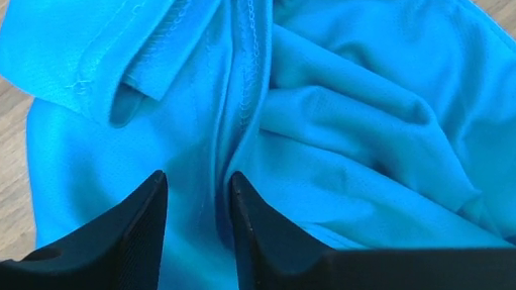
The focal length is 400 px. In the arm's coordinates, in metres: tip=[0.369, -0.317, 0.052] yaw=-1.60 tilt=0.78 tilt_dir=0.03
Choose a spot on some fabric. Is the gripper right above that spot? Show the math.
Fabric: at (196, 34)
Going straight down, the gripper lands at: (198, 177)
Error right in the picture: about 0.000 m
Error up in the picture: about 0.054 m
Picture right, in the arm's axes = (cos(yaw), sin(yaw)) = (cos(-1.60), sin(-1.60)) = (-0.029, -1.000)
Picture up, in the arm's axes = (-sin(yaw), cos(yaw)) = (1.000, -0.029)
Move = error right * picture right + error up * picture up = 0.000 * (-0.029, -1.000) + 0.054 * (1.000, -0.029) = (0.054, -0.002) m
Target = tip + move = (0.369, -0.317) + (0.054, -0.002) = (0.423, -0.319) m
Length of the move = sqrt(0.054^2 + (-0.002)^2) = 0.054 m
Lined up (within 0.02 m)? 0.054 >= 0.02, so no
